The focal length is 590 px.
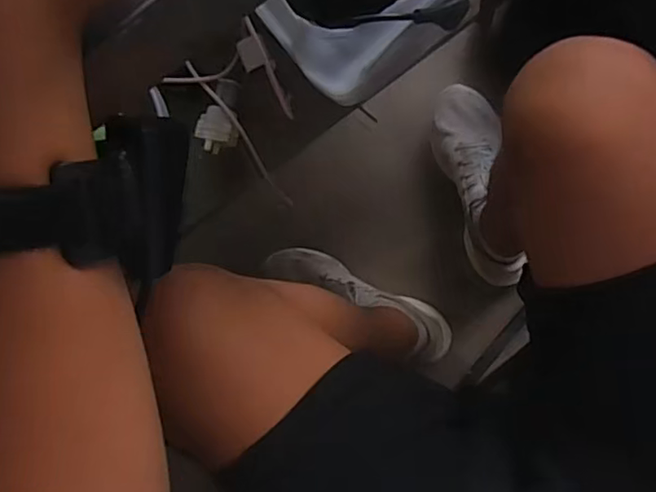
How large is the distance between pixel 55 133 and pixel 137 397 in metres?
0.105

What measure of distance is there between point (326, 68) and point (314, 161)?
36.4 cm

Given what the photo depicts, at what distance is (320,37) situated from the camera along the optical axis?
492 millimetres

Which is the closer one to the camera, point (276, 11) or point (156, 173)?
point (156, 173)

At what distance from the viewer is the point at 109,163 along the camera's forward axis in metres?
0.222

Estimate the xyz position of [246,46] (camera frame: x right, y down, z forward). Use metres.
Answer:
(-0.089, -0.218, 0.648)

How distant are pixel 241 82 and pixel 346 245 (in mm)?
332

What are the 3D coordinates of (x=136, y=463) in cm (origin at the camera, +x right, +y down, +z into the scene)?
(-7.5, 8.5, 23.3)

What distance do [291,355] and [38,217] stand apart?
0.762ft

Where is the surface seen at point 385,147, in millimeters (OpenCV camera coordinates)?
(85, -145, 866)

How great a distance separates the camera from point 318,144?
0.874 metres

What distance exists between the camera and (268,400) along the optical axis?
0.393 metres

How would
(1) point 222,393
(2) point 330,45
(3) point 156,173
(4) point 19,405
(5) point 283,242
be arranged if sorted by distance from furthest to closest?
1. (5) point 283,242
2. (2) point 330,45
3. (1) point 222,393
4. (3) point 156,173
5. (4) point 19,405

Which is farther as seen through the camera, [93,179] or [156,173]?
[156,173]

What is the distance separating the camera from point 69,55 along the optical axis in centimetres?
20.9

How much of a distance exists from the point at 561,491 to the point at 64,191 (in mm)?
382

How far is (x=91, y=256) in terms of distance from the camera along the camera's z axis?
21.7 cm

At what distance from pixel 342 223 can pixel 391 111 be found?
0.594 ft

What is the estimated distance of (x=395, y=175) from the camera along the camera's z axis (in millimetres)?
877

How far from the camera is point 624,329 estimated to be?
15.92 inches

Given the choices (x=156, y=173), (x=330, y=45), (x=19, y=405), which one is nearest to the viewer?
(x=19, y=405)

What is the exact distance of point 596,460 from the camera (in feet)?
1.335

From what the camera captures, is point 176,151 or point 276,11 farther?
point 276,11
